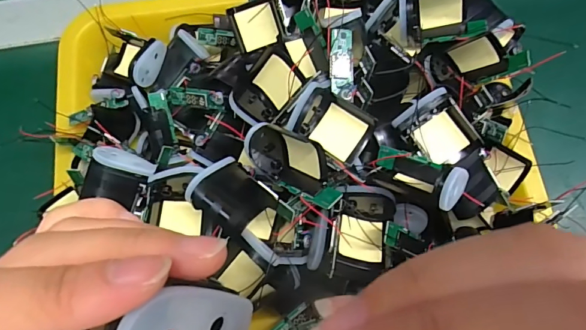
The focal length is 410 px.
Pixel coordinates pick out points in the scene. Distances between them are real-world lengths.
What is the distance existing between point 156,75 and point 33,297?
0.25 m

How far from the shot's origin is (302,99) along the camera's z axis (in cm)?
22.3

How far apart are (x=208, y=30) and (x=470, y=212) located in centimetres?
22.4

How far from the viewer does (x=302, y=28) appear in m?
0.27

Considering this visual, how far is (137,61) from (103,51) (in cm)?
5.9

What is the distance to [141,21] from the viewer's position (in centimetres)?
32.3

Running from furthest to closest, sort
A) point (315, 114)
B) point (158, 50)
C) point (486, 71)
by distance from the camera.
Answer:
point (158, 50) > point (486, 71) > point (315, 114)

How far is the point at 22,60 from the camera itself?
1.134ft

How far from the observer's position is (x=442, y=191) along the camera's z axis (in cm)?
19.7

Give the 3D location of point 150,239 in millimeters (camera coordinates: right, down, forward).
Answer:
(-34, 17, 96)

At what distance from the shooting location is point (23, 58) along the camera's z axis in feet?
1.13

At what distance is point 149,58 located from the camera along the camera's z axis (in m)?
0.29

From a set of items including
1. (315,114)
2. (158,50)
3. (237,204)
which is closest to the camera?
(237,204)

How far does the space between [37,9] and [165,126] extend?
177mm

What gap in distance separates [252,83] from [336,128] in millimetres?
62

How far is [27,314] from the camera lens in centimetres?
7.8

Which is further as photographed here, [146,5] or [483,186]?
[146,5]

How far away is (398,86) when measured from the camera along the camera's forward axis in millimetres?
251

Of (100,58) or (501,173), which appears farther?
(100,58)

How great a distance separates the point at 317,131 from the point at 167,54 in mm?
146

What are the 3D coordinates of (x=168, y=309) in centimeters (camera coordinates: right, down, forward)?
(-2.8, 3.2, 9.2)

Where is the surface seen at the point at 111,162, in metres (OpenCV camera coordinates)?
(-0.106, -0.002, 0.239)
